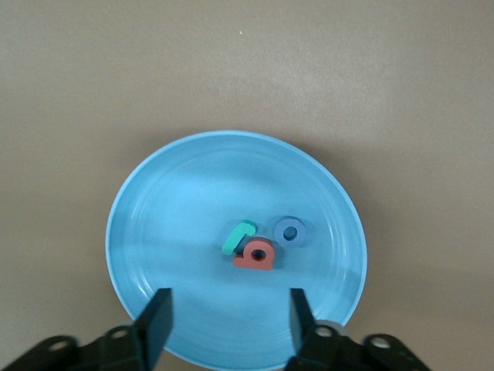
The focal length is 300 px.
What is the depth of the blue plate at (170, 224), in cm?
23.7
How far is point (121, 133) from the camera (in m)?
0.237
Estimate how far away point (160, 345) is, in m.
0.134
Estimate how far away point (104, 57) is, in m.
0.225
